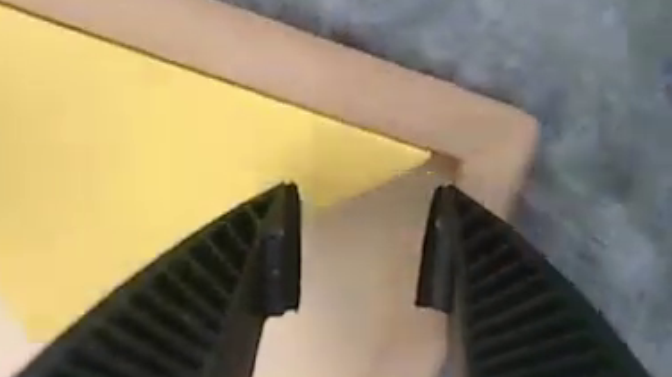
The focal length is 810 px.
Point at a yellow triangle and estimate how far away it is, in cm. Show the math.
Location: (81, 152)
Opposite edges: (17, 313), (110, 45)
Span in the image = sqrt((110 - 17)^2 + (313 - 45)^2) = 284 px
Real span ≈ 4.7 cm
Depth = focal length * real span / span in the image = 810 * 4.7 / 284 = 13.4 cm
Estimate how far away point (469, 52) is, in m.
0.134
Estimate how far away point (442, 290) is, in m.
0.110
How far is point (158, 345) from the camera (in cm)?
9.0
